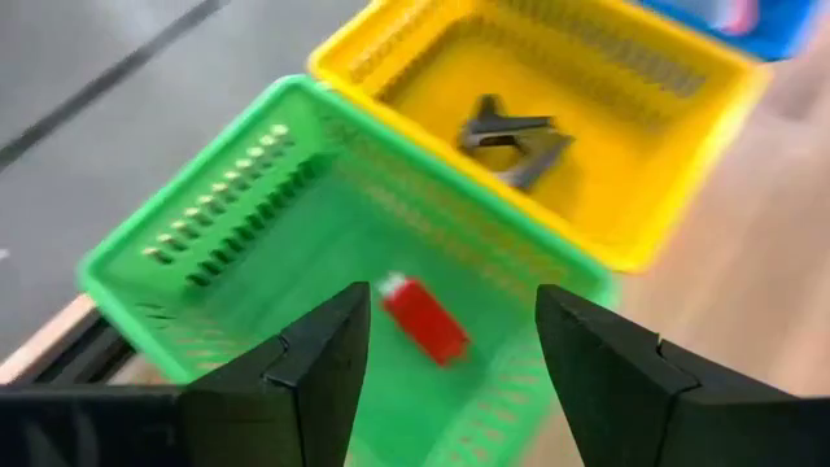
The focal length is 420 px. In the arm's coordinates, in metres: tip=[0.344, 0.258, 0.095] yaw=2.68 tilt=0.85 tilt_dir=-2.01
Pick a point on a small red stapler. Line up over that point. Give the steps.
Small red stapler: pixel (422, 318)
Where the gripper would land: (448, 370)
Error right in the image ≈ -0.011 m
Error up in the image ≈ 0.017 m
Image right, in the arm's axes = (cos(yaw), sin(yaw)) = (cos(2.68), sin(2.68)) = (-0.895, 0.445)
Image up, in the arm's axes = (-sin(yaw), cos(yaw)) = (-0.445, -0.895)
Move = error right × image right + error up × image up = -0.011 × (-0.895, 0.445) + 0.017 × (-0.445, -0.895) = (0.002, -0.020) m
Target = tip + move = (0.344, 0.258) + (0.002, -0.020) = (0.346, 0.238) m
Distance to move = √(0.002² + (-0.020)²) = 0.02010 m
Lined up before moving (within 0.02 m)? 0.02010 ≥ 0.02, so no
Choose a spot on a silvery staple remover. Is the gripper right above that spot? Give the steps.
Silvery staple remover: pixel (511, 136)
Where the gripper would land: (448, 370)
Error right in the image ≈ 0.033 m
Error up in the image ≈ 0.102 m
Image right, in the arm's axes = (cos(yaw), sin(yaw)) = (cos(2.68), sin(2.68)) = (-0.895, 0.445)
Image up, in the arm's axes = (-sin(yaw), cos(yaw)) = (-0.445, -0.895)
Move = error right × image right + error up × image up = 0.033 × (-0.895, 0.445) + 0.102 × (-0.445, -0.895) = (-0.075, -0.077) m
Target = tip + move = (0.344, 0.258) + (-0.075, -0.077) = (0.269, 0.181) m
Distance to move = √((-0.075)² + (-0.077)²) = 0.107 m
Lined up (within 0.02 m)? 0.107 ≥ 0.02, so no
